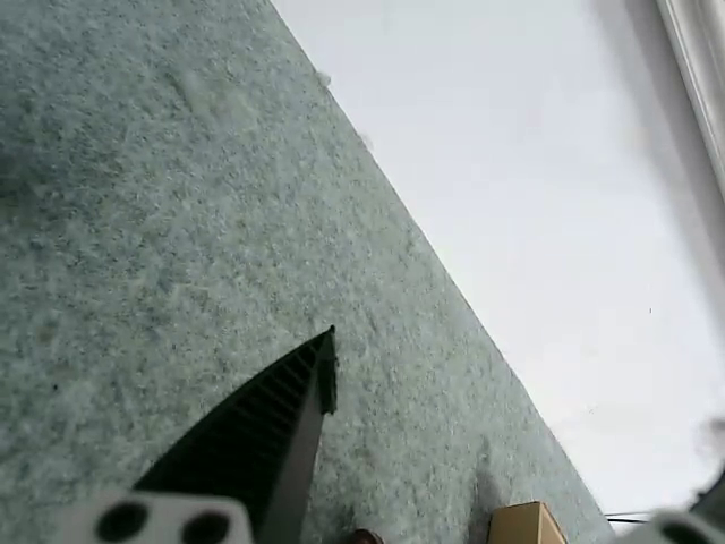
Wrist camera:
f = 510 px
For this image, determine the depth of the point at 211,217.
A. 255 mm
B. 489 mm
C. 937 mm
A. 255 mm
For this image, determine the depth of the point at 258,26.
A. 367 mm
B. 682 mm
A. 367 mm
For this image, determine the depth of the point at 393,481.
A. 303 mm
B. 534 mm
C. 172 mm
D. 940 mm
A. 303 mm
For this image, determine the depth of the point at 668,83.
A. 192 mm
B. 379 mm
B. 379 mm
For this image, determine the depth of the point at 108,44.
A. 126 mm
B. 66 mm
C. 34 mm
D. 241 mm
D. 241 mm
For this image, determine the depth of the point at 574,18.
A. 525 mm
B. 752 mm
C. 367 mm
C. 367 mm
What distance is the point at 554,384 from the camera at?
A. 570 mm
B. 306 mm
A. 570 mm
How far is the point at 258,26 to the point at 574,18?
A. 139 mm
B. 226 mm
B. 226 mm
